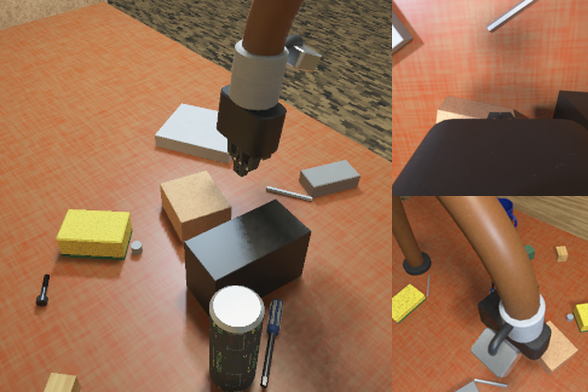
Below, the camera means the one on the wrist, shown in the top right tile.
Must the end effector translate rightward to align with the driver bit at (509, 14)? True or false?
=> True
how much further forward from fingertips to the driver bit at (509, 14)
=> 66 mm
